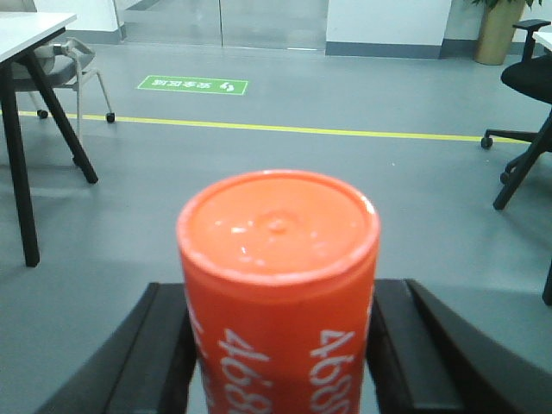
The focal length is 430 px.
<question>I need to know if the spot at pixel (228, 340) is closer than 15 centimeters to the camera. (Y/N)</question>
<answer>Y</answer>
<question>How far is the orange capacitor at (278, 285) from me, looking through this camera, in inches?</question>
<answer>It's 2.9 inches away.</answer>
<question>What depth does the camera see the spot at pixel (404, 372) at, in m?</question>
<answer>It's about 0.078 meters away.</answer>
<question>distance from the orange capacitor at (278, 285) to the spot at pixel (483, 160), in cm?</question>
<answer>About 244.2 centimeters.</answer>
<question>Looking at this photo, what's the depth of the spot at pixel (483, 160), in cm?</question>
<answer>Approximately 225.5 centimeters.</answer>
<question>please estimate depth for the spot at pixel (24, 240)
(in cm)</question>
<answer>Depth: 152.6 centimeters.</answer>
